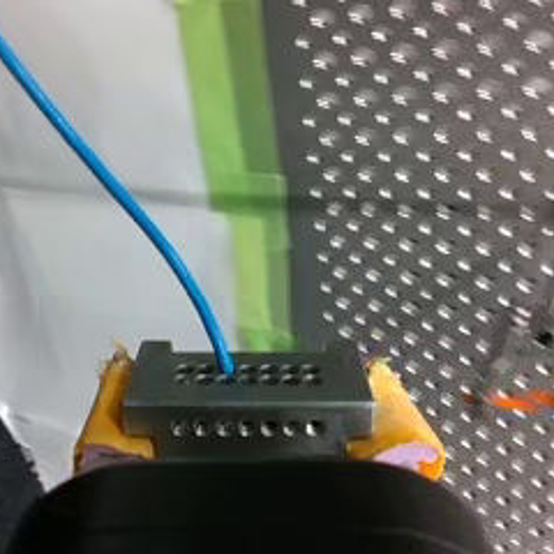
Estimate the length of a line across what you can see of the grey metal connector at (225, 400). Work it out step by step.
Actual size ≈ 4.1 cm
Endpoints: (123, 400), (370, 400)
Size in pixels = 370 − 123 = 247 px
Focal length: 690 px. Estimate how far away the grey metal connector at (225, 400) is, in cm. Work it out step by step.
Distance from the camera = focal length × actual size ÷ size in pixels = 690 × 4.1 ÷ 247 = 11.5 cm
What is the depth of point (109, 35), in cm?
40.7
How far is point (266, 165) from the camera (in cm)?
39.7
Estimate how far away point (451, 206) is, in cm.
36.3
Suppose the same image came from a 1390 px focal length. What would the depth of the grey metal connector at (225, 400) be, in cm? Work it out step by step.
Distance from the camera = focal length × actual size ÷ size in pixels = 1390 × 4.1 ÷ 247 = 23.1 cm
